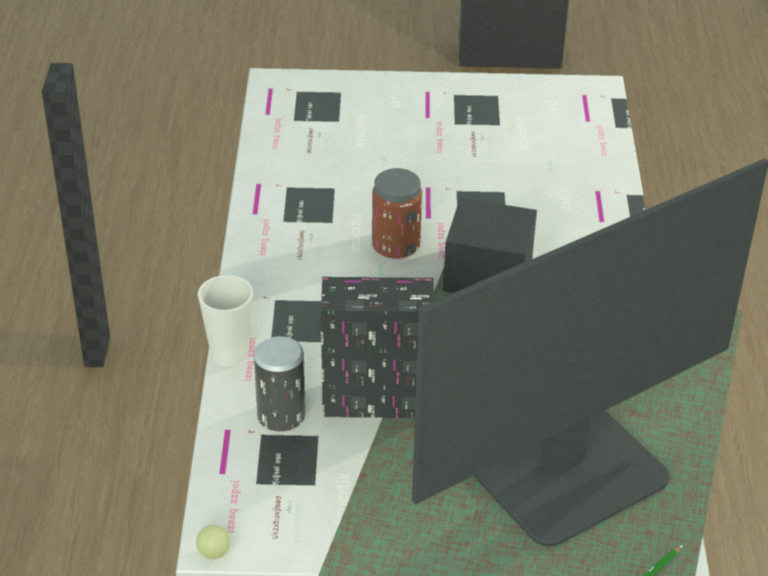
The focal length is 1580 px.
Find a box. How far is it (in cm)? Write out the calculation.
Pixel: (486, 242)
Opposite edges: (445, 243), (532, 253)
Span in the image = sqrt((532 - 445)**2 + (253 - 243)**2) = 88 px
True span ~ 12.9 cm
Depth = focal length * true span / span in the image = 1580 * 12.9 / 88 = 231.6 cm
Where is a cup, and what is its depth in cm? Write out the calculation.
Pixel: (227, 318)
Opposite edges: (225, 275), (225, 366)
Span in the image = 366 - 275 = 91 px
True span ~ 12.8 cm
Depth = focal length * true span / span in the image = 1580 * 12.8 / 91 = 222.2 cm
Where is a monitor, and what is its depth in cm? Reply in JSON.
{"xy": [578, 358], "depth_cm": 191.5}
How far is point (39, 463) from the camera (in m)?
3.285
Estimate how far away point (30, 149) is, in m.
4.113
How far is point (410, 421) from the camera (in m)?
2.144
